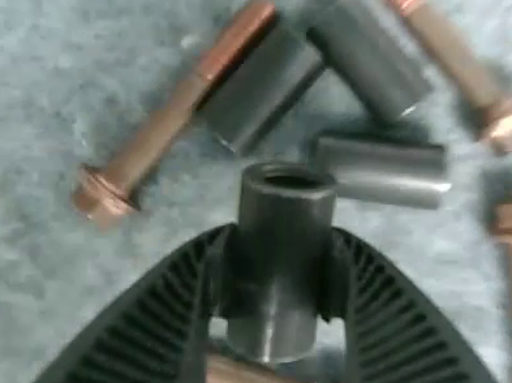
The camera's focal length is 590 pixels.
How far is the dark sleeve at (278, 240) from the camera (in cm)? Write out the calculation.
Actual size ≈ 4.0 cm
Edges: (261, 361), (289, 163)
Size in the image = √((289 − 261)² + (361 − 163)²) = 200 px
Distance = focal length × actual size ÷ size in the image = 590 × 4.0 ÷ 200 = 11.8 cm
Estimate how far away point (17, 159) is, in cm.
16.4
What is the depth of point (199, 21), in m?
0.167
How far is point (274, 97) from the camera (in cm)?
15.2
